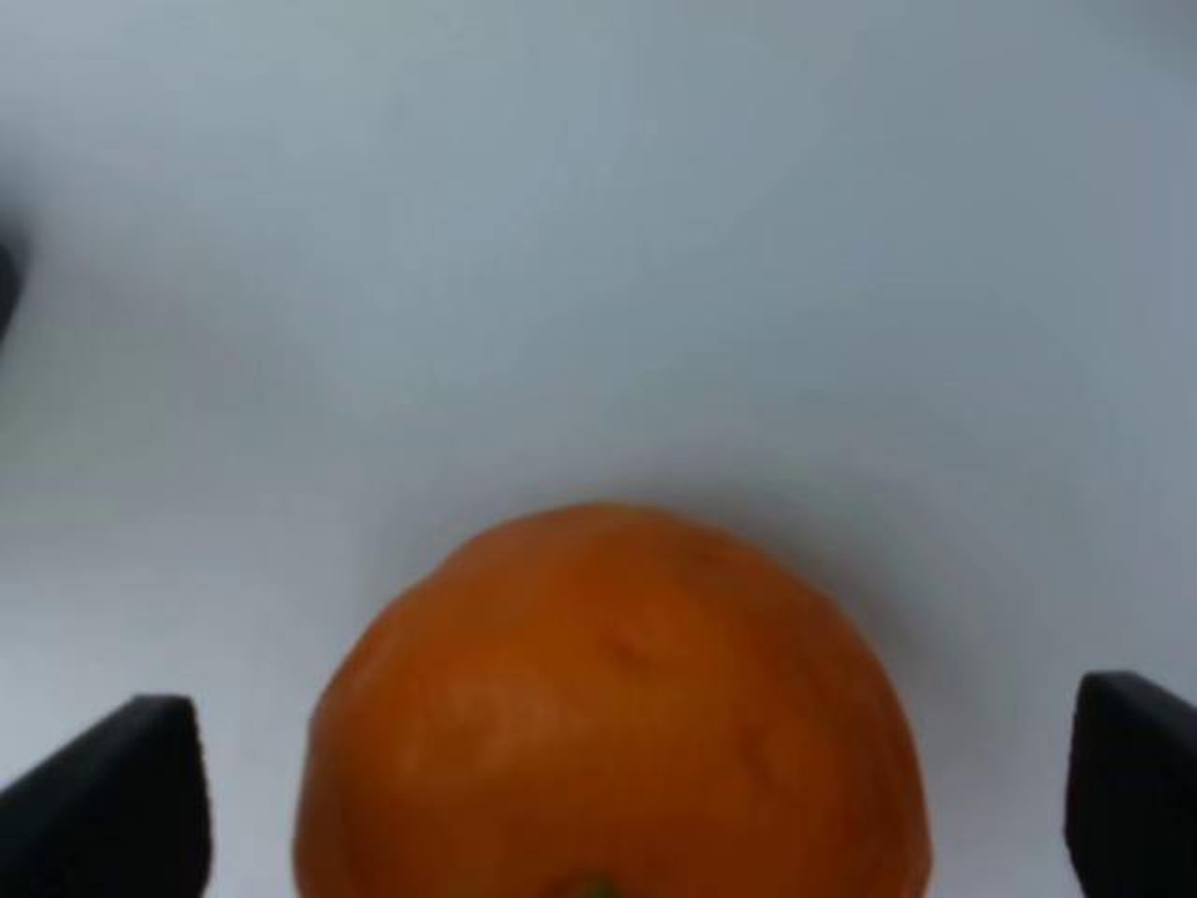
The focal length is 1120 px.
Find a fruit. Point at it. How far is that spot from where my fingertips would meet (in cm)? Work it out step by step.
Where the fingertips would meet: pixel (640, 747), depth ≈ 12.0 cm
Fruit: pixel (612, 702), depth ≈ 11.3 cm
Ahead = object depth - fingertip depth = 11.3 - 12.0 = -0.7 cm
Right of the fingertips ≈ -0.3 cm
Down from the fingertips ≈ -0.6 cm
Distance = √(ahead² + right² + down²) = √((-0.7)² + (-0.3)² + (-0.6)²) = 1.0 cm
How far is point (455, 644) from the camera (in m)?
0.119
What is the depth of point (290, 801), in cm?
16.6
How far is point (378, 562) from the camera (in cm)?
16.4
